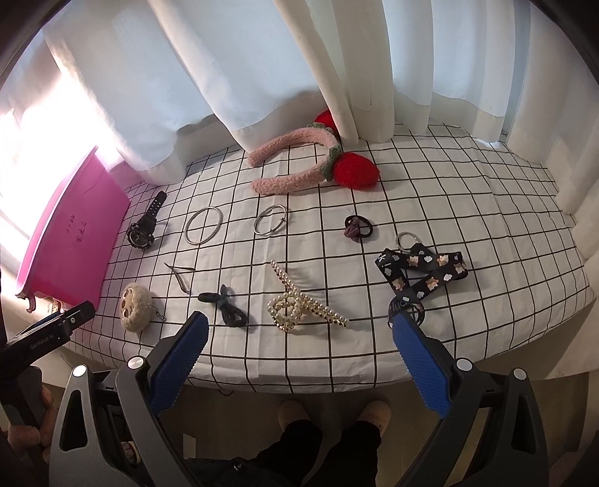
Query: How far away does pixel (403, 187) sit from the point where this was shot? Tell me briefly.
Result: Looks like 0.306 metres.
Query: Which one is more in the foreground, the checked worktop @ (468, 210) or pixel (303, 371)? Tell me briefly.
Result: Pixel (303, 371), it seems.
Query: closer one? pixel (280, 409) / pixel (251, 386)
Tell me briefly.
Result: Closer: pixel (251, 386)
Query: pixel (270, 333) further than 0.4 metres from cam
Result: No.
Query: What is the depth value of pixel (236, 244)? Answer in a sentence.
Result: That's 0.317 metres.
